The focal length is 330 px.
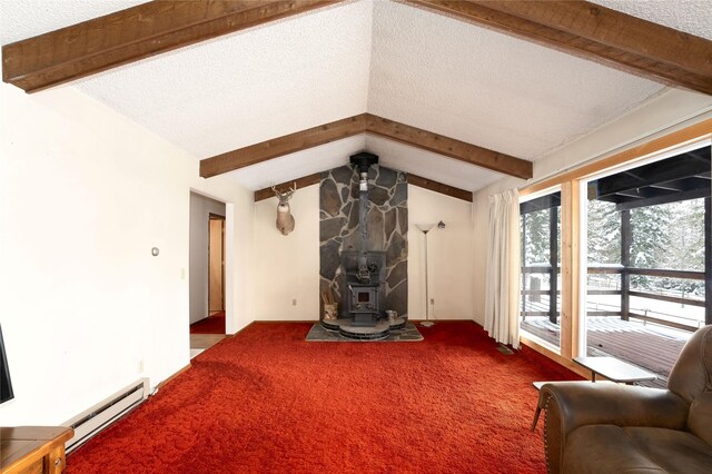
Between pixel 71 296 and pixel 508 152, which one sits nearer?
pixel 71 296

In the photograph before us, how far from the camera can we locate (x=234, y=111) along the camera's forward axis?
297 cm

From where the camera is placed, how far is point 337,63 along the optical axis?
266 cm

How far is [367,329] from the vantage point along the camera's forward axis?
15.6 ft

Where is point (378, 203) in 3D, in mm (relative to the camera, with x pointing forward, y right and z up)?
(5801, 399, 593)

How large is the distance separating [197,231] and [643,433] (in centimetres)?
586

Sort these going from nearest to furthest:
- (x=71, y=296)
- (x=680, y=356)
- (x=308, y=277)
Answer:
(x=680, y=356) < (x=71, y=296) < (x=308, y=277)

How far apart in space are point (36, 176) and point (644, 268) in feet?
14.8

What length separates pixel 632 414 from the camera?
1.54 meters

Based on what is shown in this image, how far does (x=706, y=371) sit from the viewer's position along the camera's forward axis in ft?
5.11

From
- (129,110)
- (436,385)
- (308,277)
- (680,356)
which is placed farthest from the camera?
(308,277)

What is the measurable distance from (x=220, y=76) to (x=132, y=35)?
0.72m

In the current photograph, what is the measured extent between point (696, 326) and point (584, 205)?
4.28 ft

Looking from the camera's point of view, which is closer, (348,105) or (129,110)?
(129,110)

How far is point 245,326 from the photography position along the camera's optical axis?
530 centimetres

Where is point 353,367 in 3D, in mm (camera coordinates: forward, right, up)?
(3537, -30, -1393)

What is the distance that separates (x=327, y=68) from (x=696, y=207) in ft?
9.39

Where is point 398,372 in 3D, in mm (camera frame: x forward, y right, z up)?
(3406, 439, -1387)

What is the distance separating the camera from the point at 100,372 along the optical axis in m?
2.40

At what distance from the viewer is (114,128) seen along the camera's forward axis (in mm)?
2496

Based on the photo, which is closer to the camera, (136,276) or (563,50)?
(563,50)

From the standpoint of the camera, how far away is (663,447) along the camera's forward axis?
1.34 m

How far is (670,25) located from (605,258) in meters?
2.18
